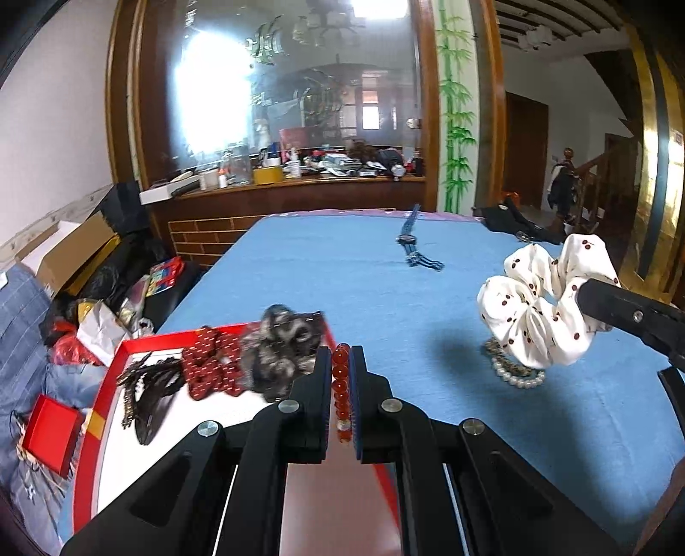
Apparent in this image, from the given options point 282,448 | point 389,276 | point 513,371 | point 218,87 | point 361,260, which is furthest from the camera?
point 218,87

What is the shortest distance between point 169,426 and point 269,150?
96.4 cm

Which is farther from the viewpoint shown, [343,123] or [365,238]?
[343,123]

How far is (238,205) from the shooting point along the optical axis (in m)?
0.883

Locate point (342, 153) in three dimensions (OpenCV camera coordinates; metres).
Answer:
(0.006, -0.500, 0.901)

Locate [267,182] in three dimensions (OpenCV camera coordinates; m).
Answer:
(-0.248, -0.354, 0.827)

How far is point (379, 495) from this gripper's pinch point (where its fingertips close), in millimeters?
126

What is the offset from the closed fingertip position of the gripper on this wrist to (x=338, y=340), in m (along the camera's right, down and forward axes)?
(-0.002, 0.029, 0.174)

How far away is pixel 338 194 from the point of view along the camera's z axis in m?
0.840

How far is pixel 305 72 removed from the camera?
76.9 centimetres

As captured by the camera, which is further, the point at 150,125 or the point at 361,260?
the point at 150,125

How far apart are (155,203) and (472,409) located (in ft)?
4.410

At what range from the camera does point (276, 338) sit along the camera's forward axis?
0.225 m

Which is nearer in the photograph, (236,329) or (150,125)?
(236,329)

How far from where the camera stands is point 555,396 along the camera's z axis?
0.649ft

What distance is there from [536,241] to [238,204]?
3.193 ft

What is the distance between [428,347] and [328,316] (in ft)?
0.440

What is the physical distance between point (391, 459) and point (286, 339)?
17.2 cm

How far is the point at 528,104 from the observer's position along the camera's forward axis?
2858 mm

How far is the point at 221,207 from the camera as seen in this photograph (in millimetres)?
896

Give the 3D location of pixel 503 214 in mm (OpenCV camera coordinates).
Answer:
(456, -201, 618)

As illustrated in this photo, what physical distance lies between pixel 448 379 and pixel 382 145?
90.6cm

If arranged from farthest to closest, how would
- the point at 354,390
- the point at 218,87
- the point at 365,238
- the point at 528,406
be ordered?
the point at 218,87, the point at 365,238, the point at 528,406, the point at 354,390

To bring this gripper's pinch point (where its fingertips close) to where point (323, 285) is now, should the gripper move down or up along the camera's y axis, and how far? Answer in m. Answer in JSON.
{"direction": "up", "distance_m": 0.037}

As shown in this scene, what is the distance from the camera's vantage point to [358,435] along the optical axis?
7.1 centimetres

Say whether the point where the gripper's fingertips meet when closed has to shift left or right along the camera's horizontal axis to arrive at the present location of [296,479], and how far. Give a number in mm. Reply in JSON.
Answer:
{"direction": "left", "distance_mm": 33}

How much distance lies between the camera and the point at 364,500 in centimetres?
14.6
